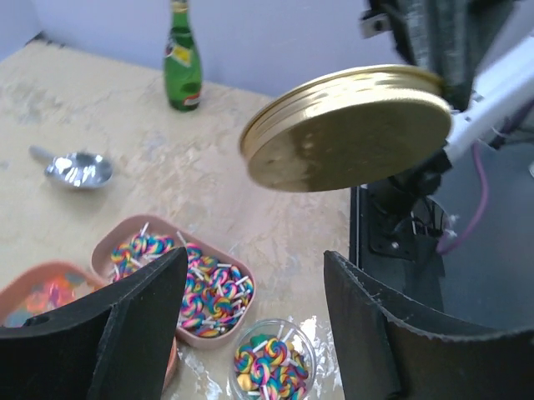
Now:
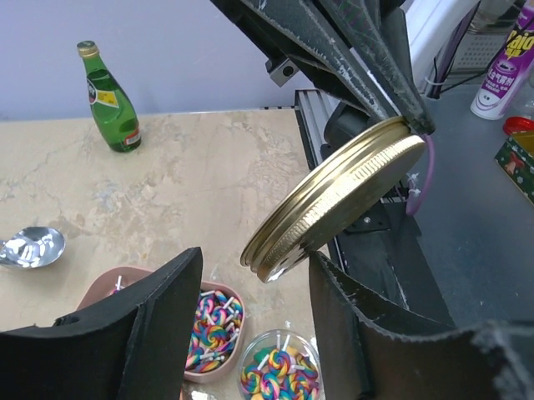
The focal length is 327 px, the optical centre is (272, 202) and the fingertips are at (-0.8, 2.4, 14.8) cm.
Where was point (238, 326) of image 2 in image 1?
[244, 305]
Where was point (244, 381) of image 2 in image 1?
[237, 358]
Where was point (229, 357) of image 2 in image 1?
[229, 332]
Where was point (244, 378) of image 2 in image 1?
[237, 355]
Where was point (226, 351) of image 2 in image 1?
[228, 324]
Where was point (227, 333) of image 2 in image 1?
[232, 309]
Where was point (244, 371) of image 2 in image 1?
[239, 349]
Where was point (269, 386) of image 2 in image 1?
[261, 370]
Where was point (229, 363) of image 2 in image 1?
[226, 337]
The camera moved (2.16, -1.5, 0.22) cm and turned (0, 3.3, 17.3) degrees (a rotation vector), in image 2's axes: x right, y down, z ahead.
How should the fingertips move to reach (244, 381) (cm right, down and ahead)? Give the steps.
In image 1: (237, 358)
Lens distortion: small
Corrected for the turn = (237, 358) rotated by (0, -3.3, -17.3) degrees = (266, 365)
Shift in x = 266 − 244 = 22 px
Pixels from centre = 266 − 272 = -6 px
Depth = (focal length × move right − pixels from centre × move ahead) ÷ shift = (327 × 2.16 − (-6) × 0.22) ÷ 22 = (706.32 − (-1.32)) ÷ 22 = 707.64 ÷ 22 = 32.2 cm
Right of the camera ≈ -2.7 cm
Down from the camera ≈ 17.9 cm
From the fingertips = (right, down, depth) − fingertips = (-2.7, 17.9, 32.2) − (-0.8, 2.4, 14.8) = (-1.9, 15.5, 17.4) cm
Between the fingers? no
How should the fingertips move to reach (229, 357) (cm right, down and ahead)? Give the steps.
In image 1: (229, 332)
Lens distortion: small
Corrected for the turn = (229, 332) rotated by (0, -3.3, -17.3) degrees = (251, 343)
Shift in x = 251 − 229 = 22 px
Pixels from centre = 251 − 272 = -21 px
Depth = (focal length × move right − pixels from centre × move ahead) ÷ shift = (327 × 2.16 − (-21) × 0.22) ÷ 22 = (706.32 − (-4.62)) ÷ 22 = 710.94 ÷ 22 = 32.3 cm
Right of the camera ≈ -4.3 cm
Down from the camera ≈ 15.5 cm
From the fingertips = (right, down, depth) − fingertips = (-4.3, 15.5, 32.3) − (-0.8, 2.4, 14.8) = (-3.5, 13.1, 17.5) cm
Between the fingers? no
